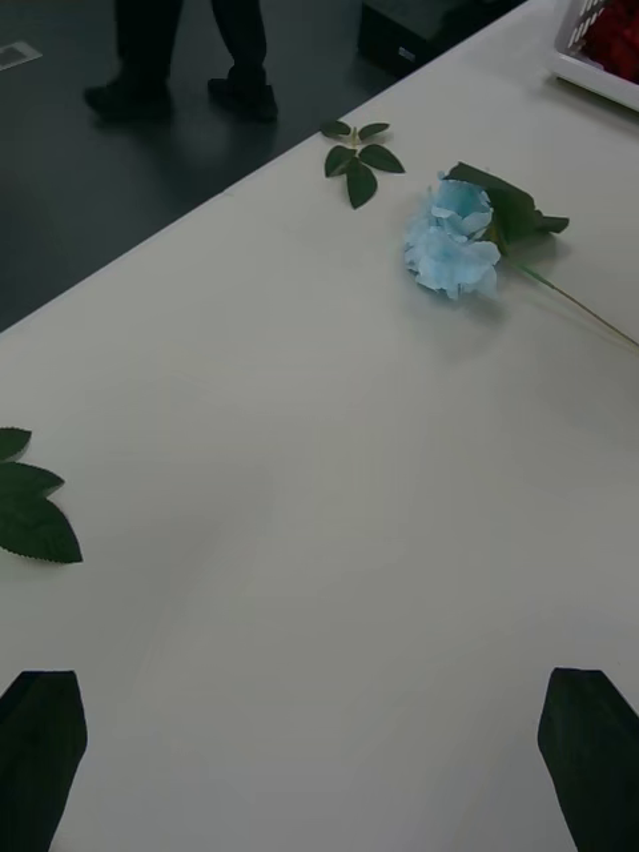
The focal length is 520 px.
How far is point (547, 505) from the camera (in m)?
0.410
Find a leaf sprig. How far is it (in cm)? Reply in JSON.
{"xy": [356, 157], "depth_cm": 60.9}
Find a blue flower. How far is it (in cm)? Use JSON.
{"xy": [446, 244], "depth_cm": 47.3}
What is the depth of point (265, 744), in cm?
31.4
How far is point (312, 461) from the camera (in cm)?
41.2
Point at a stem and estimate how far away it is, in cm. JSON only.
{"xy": [526, 270], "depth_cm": 54.1}
